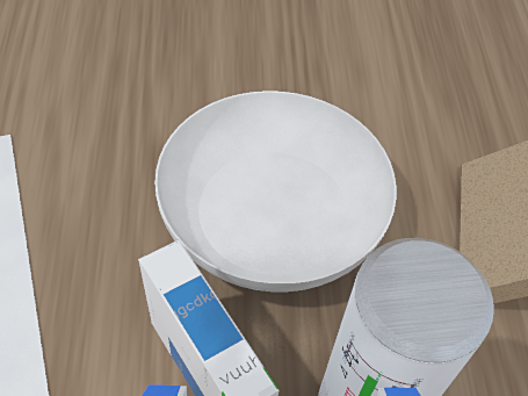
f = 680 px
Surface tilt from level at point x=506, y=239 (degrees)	45
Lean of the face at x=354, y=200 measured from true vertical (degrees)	57
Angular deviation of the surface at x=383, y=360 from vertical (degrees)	0
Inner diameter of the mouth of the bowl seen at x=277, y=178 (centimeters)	14.0
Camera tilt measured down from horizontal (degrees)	54
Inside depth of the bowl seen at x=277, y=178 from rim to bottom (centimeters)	3.3
